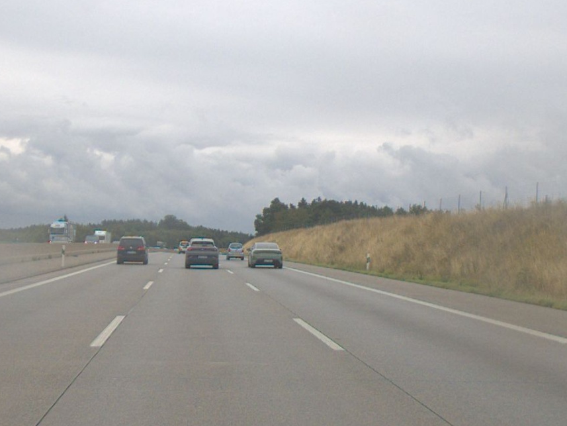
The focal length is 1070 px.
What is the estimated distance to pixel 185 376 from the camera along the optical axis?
11.9 m

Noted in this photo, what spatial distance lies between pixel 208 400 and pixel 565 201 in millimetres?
40926

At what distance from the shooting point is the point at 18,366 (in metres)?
12.6

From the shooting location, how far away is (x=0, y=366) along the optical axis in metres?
12.6

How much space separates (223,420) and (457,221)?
183 feet

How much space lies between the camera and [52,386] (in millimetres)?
10932

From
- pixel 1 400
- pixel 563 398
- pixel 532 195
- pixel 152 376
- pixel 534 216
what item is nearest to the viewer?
pixel 1 400

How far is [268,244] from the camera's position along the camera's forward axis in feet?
203

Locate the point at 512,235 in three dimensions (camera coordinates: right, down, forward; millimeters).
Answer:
(10465, 988, 49600)

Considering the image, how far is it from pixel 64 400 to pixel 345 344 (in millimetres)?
6695

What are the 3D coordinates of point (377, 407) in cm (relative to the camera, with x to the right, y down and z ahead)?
(87, 173, 996)

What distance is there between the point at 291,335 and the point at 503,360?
409cm

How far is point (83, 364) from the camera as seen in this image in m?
13.0

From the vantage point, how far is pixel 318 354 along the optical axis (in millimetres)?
14612

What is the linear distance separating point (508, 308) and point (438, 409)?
16185 mm

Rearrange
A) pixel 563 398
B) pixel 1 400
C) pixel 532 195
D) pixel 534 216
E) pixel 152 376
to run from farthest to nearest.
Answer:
pixel 532 195 > pixel 534 216 > pixel 152 376 > pixel 563 398 > pixel 1 400

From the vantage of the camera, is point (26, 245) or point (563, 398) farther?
point (26, 245)

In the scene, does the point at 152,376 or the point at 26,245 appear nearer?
the point at 152,376

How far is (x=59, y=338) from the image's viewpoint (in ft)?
53.0

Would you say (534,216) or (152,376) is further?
(534,216)

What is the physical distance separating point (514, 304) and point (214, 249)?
31.3m

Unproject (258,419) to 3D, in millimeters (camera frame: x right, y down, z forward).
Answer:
(-220, 1691, 9171)

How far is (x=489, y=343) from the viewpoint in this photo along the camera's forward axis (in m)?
16.7
